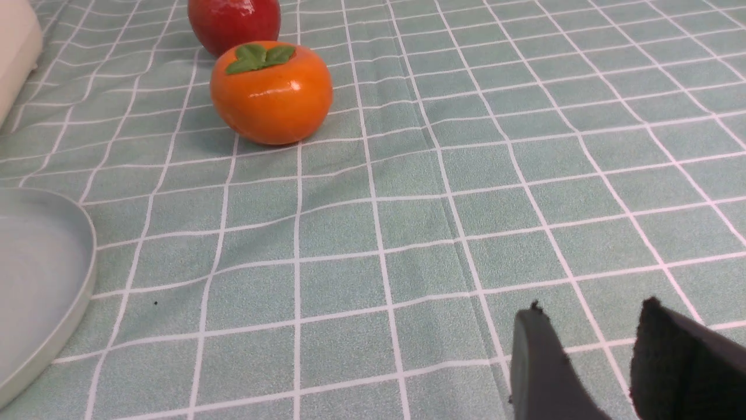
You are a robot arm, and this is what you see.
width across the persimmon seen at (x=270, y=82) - 8.3 cm.
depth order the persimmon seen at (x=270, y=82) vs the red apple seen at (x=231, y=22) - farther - The red apple.
